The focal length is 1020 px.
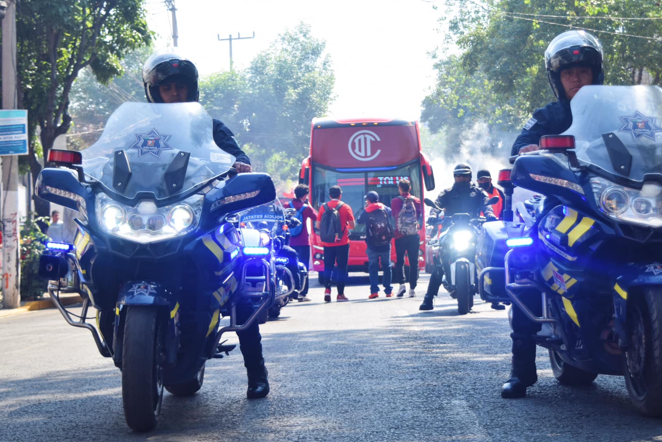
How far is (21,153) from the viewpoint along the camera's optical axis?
1825 cm

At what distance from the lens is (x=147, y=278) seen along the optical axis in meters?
5.11

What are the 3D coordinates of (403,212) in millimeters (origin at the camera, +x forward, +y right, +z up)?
(15456, 1107, 129)

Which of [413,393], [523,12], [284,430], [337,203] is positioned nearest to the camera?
[284,430]

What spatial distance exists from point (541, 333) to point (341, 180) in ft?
55.0

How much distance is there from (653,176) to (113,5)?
65.3ft

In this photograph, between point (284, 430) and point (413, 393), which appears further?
point (413, 393)

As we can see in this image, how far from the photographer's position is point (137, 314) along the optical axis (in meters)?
4.85

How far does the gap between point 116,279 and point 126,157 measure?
625mm

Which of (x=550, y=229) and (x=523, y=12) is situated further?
(x=523, y=12)

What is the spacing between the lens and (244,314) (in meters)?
5.84

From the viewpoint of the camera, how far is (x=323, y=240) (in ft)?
54.0

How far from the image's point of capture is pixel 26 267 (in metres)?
19.6

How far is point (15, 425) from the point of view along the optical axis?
5.71m

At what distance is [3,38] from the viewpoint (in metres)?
18.8

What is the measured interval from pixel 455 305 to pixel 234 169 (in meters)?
8.94

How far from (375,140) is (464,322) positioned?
11.8m

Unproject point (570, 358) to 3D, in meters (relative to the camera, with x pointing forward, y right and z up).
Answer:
(5.34, 1.26, -0.72)

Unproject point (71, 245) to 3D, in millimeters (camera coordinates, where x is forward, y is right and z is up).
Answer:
(5749, -1447, -138)

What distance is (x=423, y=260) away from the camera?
2503 cm

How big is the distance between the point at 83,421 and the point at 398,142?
17341mm

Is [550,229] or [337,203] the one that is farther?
[337,203]

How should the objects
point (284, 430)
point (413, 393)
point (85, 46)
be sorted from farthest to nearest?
point (85, 46)
point (413, 393)
point (284, 430)
